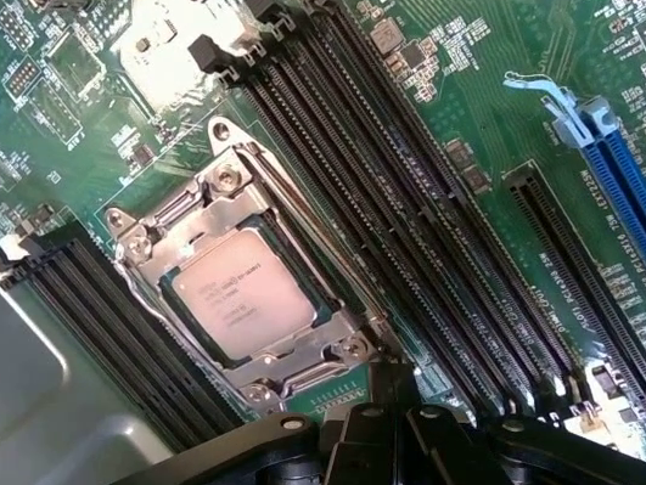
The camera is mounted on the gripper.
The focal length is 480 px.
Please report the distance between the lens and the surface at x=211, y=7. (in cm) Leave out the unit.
13.6
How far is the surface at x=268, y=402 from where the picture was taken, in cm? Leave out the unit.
18.2
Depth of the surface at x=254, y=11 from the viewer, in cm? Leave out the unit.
11.4
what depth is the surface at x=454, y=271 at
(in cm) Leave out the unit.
14.0
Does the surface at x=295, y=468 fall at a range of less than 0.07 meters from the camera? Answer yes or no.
No
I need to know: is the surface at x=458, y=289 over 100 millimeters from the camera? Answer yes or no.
Yes
